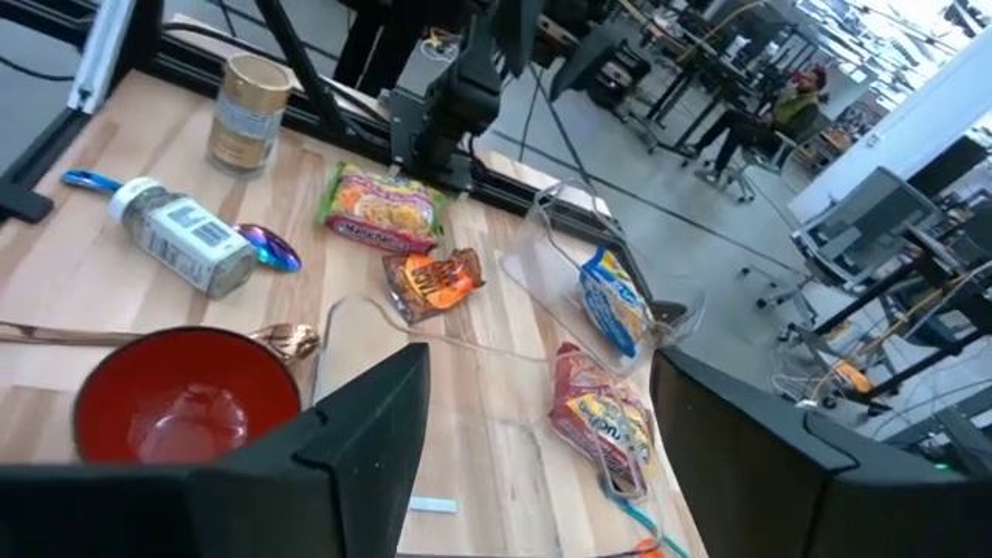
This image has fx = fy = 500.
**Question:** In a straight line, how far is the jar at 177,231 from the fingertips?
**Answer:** about 38.9 cm

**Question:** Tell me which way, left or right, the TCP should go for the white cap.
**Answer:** left

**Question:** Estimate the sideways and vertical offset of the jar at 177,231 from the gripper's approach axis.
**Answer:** left: 26.1 cm, down: 4.6 cm

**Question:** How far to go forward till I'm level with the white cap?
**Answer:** about 30.5 cm

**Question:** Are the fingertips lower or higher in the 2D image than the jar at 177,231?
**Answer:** lower

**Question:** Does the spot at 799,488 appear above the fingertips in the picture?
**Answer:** no

